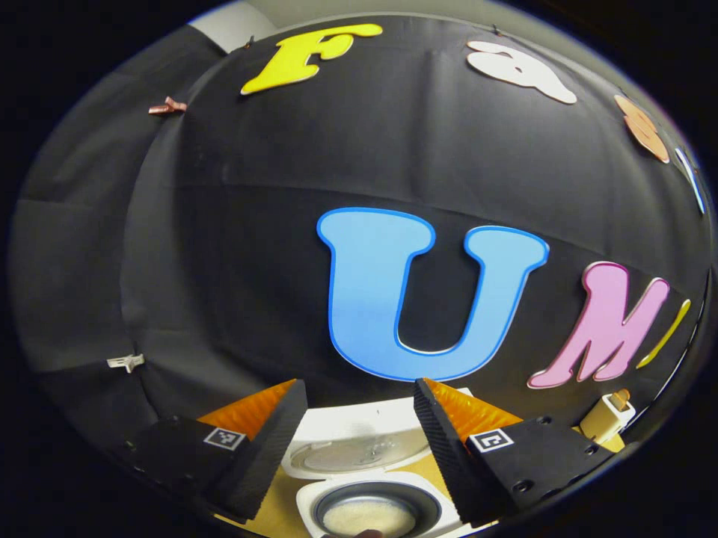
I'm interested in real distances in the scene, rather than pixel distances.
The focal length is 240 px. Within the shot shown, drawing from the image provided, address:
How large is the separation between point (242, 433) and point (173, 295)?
49.4 centimetres

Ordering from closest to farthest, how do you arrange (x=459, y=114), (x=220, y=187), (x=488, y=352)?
(x=459, y=114) < (x=488, y=352) < (x=220, y=187)

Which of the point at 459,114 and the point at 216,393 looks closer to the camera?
the point at 459,114

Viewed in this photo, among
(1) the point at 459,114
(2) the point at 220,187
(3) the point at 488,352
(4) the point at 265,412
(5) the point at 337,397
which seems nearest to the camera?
(4) the point at 265,412

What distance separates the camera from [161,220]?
37.5cm

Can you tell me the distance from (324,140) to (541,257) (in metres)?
0.37

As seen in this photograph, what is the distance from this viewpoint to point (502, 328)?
30.8 cm

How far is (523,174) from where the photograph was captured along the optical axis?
252 mm

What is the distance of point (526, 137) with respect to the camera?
0.775 ft

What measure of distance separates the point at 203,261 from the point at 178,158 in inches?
11.36

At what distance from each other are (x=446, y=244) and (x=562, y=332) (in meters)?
0.27

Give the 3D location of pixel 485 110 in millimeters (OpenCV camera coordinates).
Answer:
(186, -271, 245)

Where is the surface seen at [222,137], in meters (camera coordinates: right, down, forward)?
(-0.270, -0.297, 0.350)

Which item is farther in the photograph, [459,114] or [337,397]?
[337,397]

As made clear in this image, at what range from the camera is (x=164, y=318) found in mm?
393

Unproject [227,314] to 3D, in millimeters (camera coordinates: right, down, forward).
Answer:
(-268, 102, 429)

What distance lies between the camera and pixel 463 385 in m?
0.35

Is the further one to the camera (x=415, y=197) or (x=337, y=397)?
(x=337, y=397)

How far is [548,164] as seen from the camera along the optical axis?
235 millimetres

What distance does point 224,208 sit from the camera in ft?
1.24

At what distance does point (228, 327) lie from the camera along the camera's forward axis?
43.8 cm

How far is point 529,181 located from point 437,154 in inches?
5.48

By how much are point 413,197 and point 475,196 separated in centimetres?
8.5
